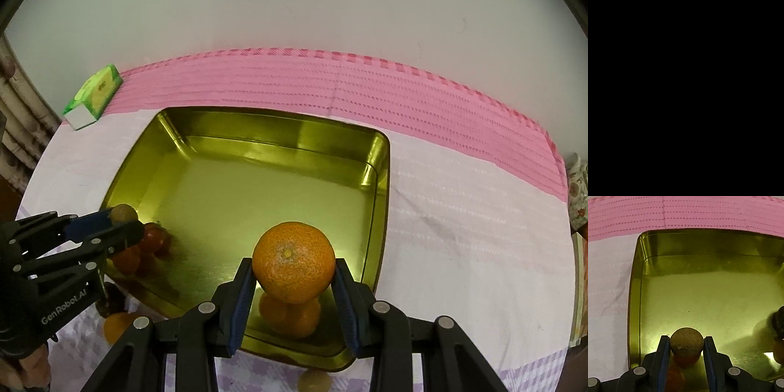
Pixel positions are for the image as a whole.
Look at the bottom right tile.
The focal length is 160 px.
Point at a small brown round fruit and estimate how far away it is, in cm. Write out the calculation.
Pixel: (686, 341)
Endpoints: (669, 342), (703, 342)
Size in the image = 703 - 669 = 34 px
Real size ≈ 2.4 cm
Depth = focal length * real size / size in the image = 160 * 2.4 / 34 = 11.3 cm
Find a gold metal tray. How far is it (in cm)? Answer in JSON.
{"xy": [711, 248], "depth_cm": 20.6}
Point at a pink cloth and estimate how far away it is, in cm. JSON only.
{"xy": [685, 209], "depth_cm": 26.5}
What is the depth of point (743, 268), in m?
0.215
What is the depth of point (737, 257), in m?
0.222
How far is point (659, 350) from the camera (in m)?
0.099
